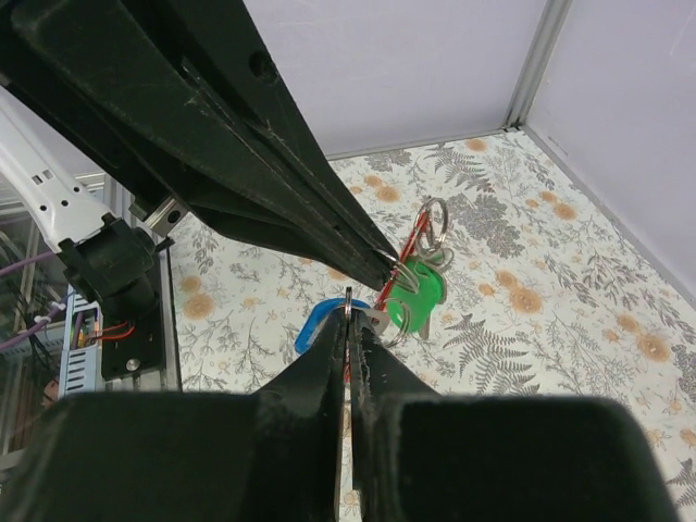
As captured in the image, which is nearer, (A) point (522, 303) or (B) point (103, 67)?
(B) point (103, 67)

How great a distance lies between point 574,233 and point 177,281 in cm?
61.7

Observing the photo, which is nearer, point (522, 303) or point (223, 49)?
point (223, 49)

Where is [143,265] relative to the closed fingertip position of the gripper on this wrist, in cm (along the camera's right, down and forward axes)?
(-23.0, -1.9, 31.8)

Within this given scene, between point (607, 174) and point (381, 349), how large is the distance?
79.3 cm

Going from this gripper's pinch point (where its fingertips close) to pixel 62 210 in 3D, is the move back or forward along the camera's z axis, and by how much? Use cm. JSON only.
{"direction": "forward", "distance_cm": 26.3}

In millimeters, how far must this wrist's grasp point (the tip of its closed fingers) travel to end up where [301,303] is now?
433

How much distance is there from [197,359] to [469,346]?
341mm

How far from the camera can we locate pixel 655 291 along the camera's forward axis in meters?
0.623

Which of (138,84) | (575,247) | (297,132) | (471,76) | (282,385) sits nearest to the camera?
(282,385)

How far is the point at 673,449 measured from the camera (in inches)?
18.84

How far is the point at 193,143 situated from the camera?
0.390 ft

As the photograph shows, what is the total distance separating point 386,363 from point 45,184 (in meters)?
0.442

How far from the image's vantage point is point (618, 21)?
25.86 inches

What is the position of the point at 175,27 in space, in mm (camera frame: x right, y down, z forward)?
(-46, -62, 109)

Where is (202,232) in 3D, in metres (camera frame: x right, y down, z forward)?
(-0.226, -0.051, 0.646)

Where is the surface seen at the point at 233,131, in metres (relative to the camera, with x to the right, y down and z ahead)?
(-0.035, -0.040, 0.124)

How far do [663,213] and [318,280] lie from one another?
1.796ft

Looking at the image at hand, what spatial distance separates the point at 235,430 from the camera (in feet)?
0.107

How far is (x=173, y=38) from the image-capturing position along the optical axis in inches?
4.38

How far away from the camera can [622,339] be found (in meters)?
0.567

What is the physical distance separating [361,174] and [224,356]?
39.6 centimetres

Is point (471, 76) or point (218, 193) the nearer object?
point (218, 193)

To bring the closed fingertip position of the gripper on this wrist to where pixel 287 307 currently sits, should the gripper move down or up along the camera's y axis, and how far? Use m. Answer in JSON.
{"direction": "down", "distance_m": 0.037}

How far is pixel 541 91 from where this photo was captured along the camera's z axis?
33.25 inches

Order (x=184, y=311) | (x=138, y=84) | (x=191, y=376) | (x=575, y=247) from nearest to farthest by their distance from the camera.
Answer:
(x=138, y=84) → (x=191, y=376) → (x=184, y=311) → (x=575, y=247)

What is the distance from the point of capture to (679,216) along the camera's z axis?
636 mm
